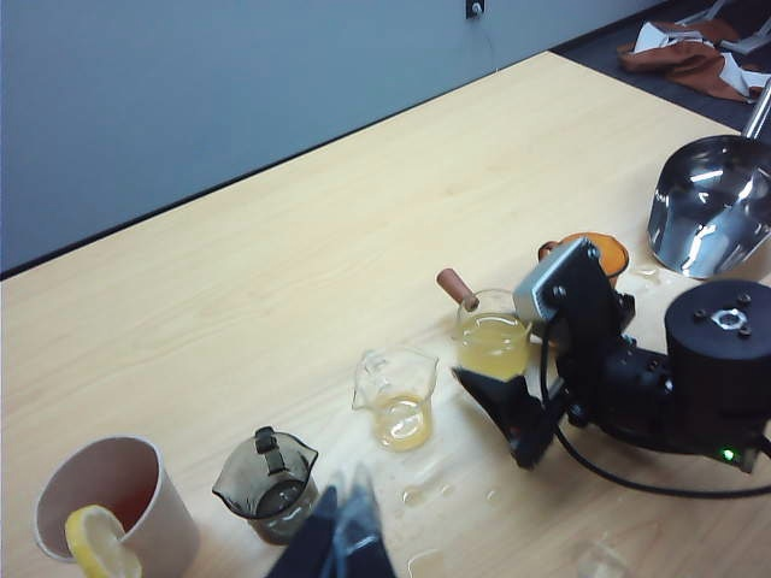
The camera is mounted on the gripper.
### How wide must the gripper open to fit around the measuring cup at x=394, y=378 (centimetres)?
About 6.5 centimetres

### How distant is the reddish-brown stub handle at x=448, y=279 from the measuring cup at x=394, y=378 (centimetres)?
About 9.9 centimetres

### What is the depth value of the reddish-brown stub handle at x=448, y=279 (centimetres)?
About 48.5 centimetres

